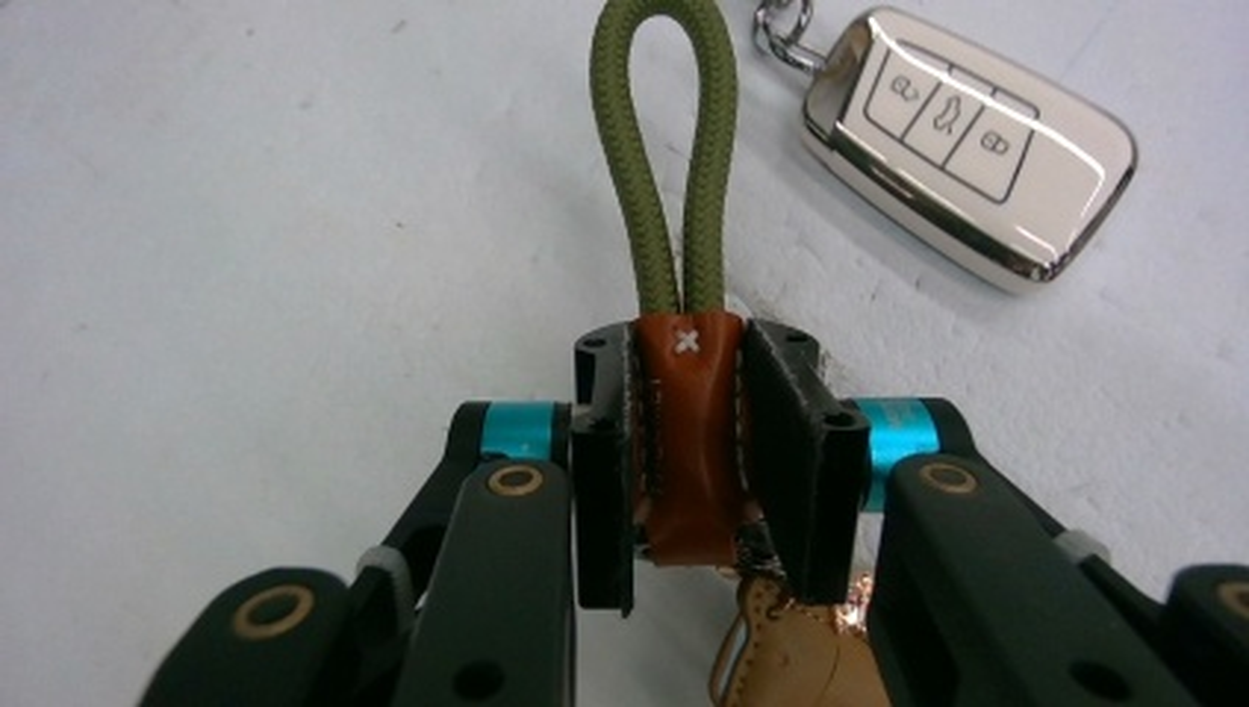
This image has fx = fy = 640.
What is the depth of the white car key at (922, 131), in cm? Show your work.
Real size ~ 3.9 cm
Edge pixels: (879, 207), (973, 44)
Apparent size = sqrt((973 - 879)**2 + (207 - 44)**2) = 188 px
Depth = focal length * real size / apparent size = 640 * 3.9 / 188 = 13.3 cm
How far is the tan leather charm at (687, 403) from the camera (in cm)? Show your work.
Real size ~ 3.6 cm
Edge pixels: (686, 316), (691, 564)
Apparent size = sqrt((691 - 686)**2 + (564 - 316)**2) = 248 px
Depth = focal length * real size / apparent size = 640 * 3.6 / 248 = 9.3 cm
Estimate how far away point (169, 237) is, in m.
0.164
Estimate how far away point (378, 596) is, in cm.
6.2
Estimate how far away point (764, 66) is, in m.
0.159
